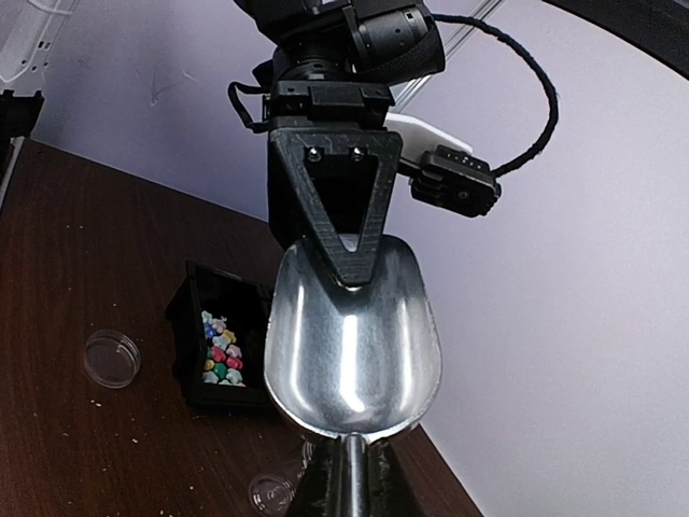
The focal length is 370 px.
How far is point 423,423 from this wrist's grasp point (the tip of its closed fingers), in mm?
688

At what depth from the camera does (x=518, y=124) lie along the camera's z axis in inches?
28.12

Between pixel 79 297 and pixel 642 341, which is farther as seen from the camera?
pixel 642 341

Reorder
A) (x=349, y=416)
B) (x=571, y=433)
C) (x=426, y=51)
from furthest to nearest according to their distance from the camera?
(x=571, y=433)
(x=426, y=51)
(x=349, y=416)

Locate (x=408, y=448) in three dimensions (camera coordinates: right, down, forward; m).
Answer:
(0.105, 0.345, 0.588)

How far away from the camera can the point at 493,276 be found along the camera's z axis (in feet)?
2.255

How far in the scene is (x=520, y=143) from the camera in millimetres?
705

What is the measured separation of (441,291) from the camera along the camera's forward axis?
29.30 inches

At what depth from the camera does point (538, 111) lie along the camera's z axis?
689mm

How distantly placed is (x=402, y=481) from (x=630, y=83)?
879mm

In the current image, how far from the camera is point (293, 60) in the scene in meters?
0.223

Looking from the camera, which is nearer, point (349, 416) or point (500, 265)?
point (349, 416)

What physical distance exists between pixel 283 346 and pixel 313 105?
11.3 centimetres

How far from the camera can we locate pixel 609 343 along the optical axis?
0.527 metres

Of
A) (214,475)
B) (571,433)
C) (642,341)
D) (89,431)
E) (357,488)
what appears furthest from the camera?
(571,433)

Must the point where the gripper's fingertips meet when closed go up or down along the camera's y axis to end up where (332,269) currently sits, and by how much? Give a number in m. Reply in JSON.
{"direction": "up", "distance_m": 0.049}

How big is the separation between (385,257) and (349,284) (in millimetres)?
23

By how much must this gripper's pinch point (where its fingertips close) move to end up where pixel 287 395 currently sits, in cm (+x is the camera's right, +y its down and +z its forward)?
(-2.3, -0.7, 2.6)

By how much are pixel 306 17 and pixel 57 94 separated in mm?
574

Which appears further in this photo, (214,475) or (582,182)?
(582,182)

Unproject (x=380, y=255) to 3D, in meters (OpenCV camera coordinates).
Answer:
(0.014, 0.000, 0.165)

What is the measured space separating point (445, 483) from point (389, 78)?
0.658m

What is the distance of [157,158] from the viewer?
0.657m

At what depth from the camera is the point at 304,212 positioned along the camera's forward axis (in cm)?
15.7

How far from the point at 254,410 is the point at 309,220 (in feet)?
1.199

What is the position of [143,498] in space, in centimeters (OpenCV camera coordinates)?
(-18.8, 22.0, 24.5)

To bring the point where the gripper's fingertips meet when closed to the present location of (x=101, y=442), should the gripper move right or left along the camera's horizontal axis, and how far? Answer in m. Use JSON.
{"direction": "left", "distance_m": 0.234}
